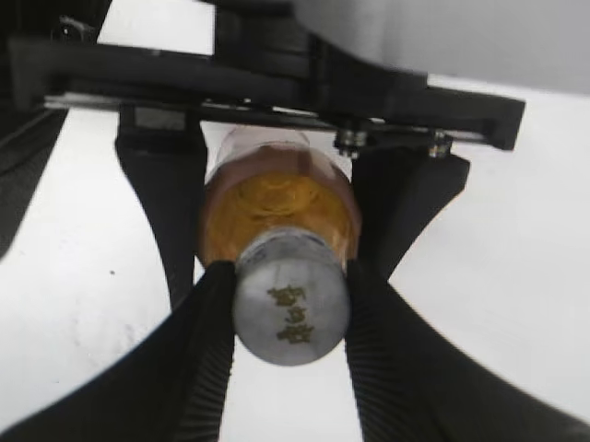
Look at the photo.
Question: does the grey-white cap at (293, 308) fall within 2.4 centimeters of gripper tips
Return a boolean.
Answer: true

